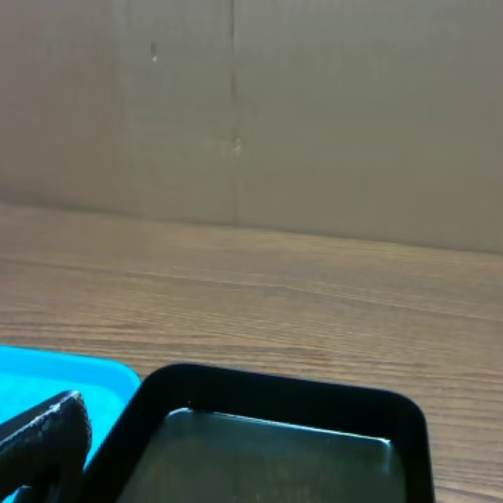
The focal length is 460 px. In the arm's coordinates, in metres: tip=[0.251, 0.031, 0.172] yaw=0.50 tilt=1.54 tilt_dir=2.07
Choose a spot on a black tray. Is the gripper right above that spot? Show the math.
Black tray: at (306, 446)
Spot straight below the gripper: below the picture
Gap right in the picture ≈ 0.011 m
Gap up in the picture ≈ 0.147 m
Picture right, in the arm's axes = (cos(yaw), sin(yaw)) = (cos(0.50), sin(0.50)) = (0.878, 0.479)
Picture up, in the arm's axes = (-sin(yaw), cos(yaw)) = (-0.479, 0.878)
Move = gap right * picture right + gap up * picture up = 0.011 * (0.878, 0.479) + 0.147 * (-0.479, 0.878) = (-0.061, 0.134) m
Goal = tip + move = (0.251, 0.031) + (-0.061, 0.134) = (0.190, 0.165) m
Distance to move = sqrt((-0.061)^2 + 0.134^2) = 0.147 m
Lined up (within 0.02 m)? 0.147 >= 0.02, so no
